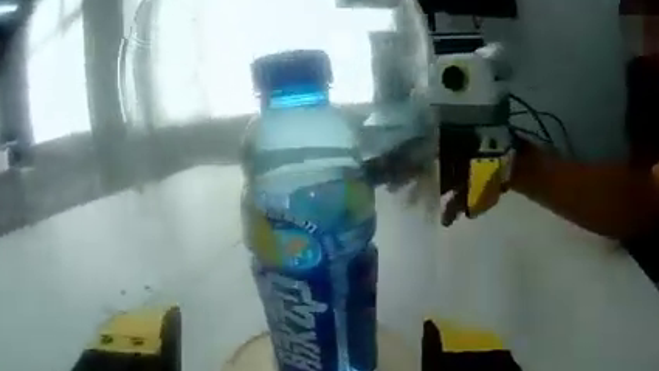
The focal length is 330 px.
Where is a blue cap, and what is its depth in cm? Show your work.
Location: (284, 70)
Edge pixels: (254, 73), (329, 66)
Size in pixels = √((329 − 254)² + (73 − 66)²) = 75 px
Physical size ≈ 3.5 cm
Distance = focal length × physical size ÷ size in pixels = 330 × 3.5 ÷ 75 = 15.4 cm
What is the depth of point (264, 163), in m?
0.14
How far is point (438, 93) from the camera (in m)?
0.28
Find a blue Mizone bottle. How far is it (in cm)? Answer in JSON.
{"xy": [309, 211], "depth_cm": 14.1}
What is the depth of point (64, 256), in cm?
46.0
